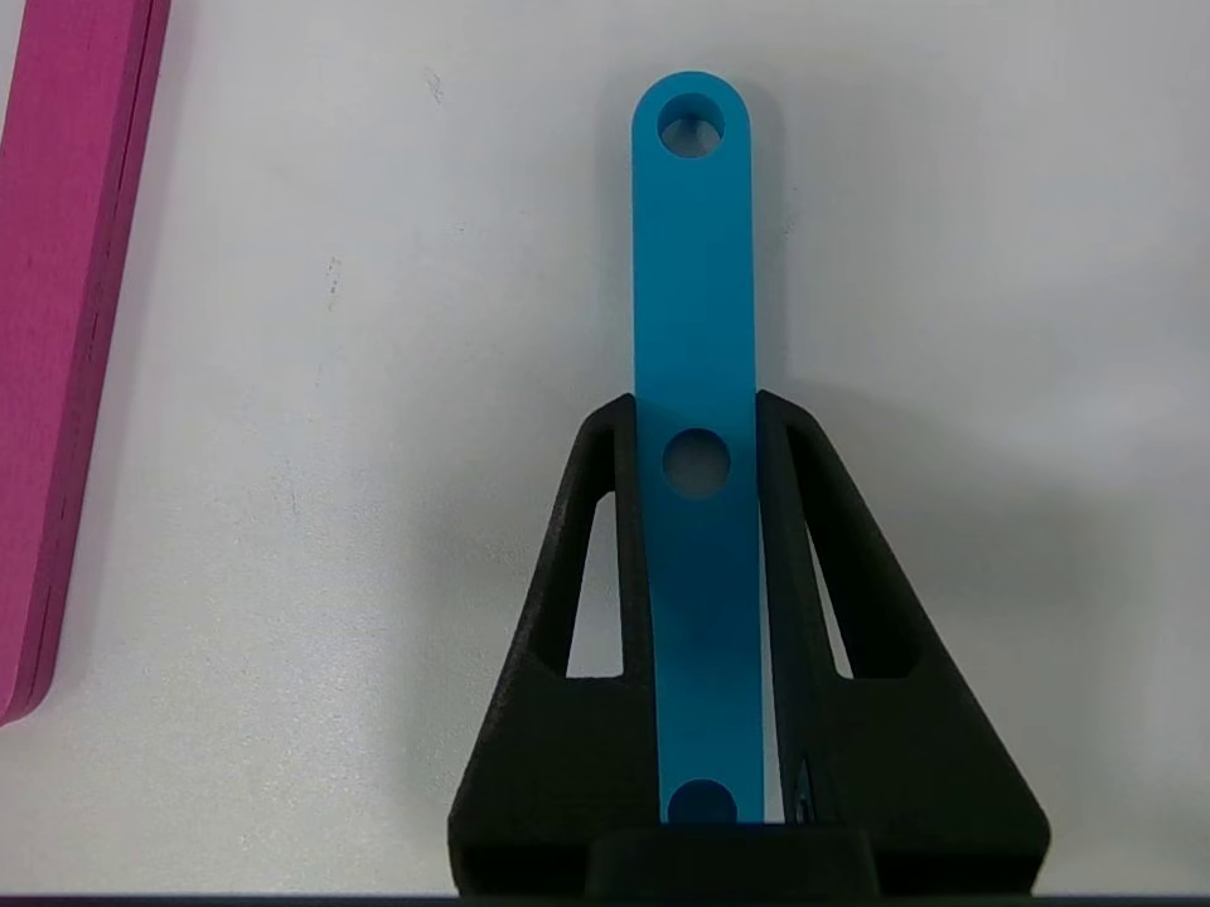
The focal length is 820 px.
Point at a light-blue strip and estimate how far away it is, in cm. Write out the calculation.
Position in the image: (692, 279)
Opposite edges: (688, 72), (706, 780)
Span in pixels = √((706 - 688)² + (780 - 72)²) = 708 px
Physical span ≈ 10.1 cm
Depth = focal length · physical span / span in pixels = 820 · 10.1 / 708 = 11.7 cm
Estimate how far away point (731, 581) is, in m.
0.115
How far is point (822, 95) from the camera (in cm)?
12.5
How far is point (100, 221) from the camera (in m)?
0.123
